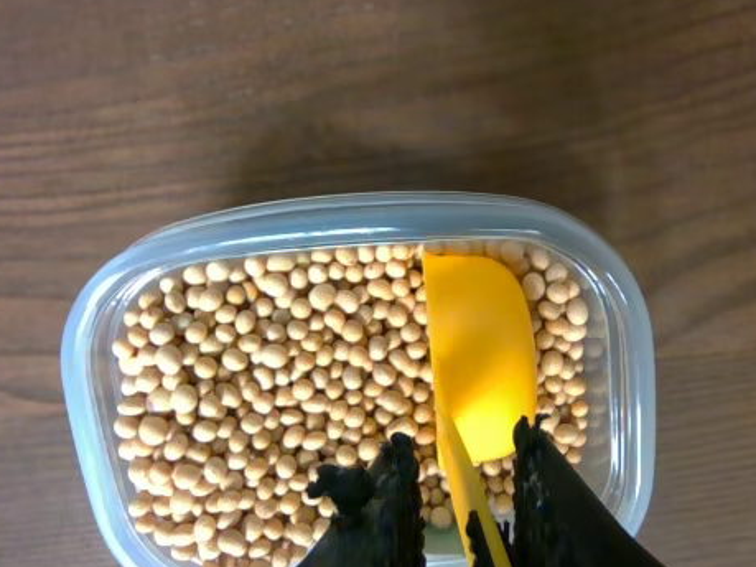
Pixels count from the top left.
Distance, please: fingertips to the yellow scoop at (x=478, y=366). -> About 0.053 meters
